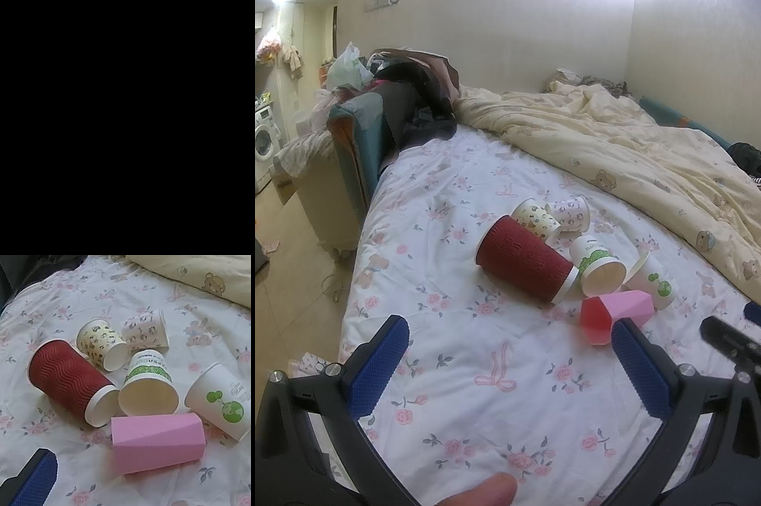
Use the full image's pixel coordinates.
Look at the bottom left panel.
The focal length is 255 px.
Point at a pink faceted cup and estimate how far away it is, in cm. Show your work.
Location: (157, 443)
Edge pixels: (112, 446), (206, 441)
Size in pixels = √((206 − 112)² + (446 − 441)²) = 94 px
Real size ≈ 9.7 cm
Depth = focal length × real size / size in pixels = 255 × 9.7 / 94 = 26.3 cm
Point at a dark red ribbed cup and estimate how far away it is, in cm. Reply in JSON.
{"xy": [72, 381], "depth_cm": 31.4}
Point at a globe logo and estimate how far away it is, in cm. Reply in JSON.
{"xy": [232, 411], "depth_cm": 26.8}
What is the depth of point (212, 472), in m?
0.264
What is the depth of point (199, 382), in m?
0.287
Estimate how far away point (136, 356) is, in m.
0.348
